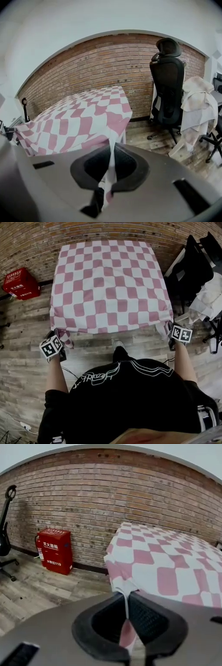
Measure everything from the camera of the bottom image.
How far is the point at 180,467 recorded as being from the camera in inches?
21.58

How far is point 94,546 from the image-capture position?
1.172 meters

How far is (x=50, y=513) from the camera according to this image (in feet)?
3.507

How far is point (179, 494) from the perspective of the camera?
2.279 ft

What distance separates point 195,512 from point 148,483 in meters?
0.633

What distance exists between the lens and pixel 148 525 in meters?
0.924

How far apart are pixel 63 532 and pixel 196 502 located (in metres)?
1.579

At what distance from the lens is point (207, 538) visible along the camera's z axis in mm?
828

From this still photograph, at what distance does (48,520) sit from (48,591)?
882 mm

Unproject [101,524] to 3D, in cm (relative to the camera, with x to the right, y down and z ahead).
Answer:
(-11.6, -33.8, 102.0)

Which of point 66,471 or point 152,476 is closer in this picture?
point 152,476

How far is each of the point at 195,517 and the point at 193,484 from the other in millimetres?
378

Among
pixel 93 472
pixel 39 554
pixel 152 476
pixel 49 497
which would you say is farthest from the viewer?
pixel 39 554

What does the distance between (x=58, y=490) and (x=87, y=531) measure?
2.009ft

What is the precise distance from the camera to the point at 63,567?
117.6cm

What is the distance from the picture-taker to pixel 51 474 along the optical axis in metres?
0.824

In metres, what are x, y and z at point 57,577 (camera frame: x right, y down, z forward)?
(-0.710, 0.310, 1.192)

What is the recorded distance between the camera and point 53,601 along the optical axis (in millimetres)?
898

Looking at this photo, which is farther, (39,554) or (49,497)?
(39,554)

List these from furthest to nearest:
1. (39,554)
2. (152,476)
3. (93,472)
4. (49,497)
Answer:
(39,554) → (49,497) → (93,472) → (152,476)

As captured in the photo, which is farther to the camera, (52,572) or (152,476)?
(52,572)

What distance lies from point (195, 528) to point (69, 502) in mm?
1507

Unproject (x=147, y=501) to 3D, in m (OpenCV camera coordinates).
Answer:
(0.359, -0.547, 0.805)
